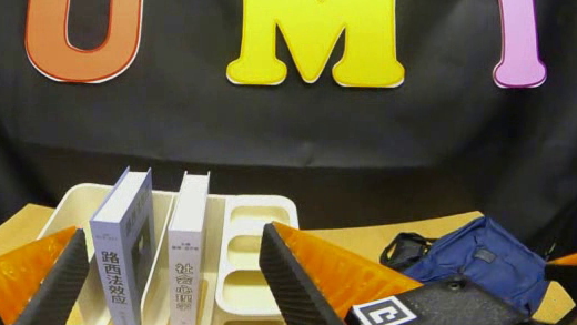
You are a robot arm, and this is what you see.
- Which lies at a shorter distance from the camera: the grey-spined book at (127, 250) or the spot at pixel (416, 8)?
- The grey-spined book at (127, 250)
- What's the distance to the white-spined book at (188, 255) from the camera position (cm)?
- 33.4 centimetres
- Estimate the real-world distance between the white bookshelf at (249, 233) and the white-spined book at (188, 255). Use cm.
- 12.7 centimetres
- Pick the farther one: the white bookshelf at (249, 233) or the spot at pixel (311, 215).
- The spot at pixel (311, 215)
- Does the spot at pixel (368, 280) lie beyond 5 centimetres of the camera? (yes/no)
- Yes
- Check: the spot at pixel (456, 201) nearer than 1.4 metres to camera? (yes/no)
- Yes
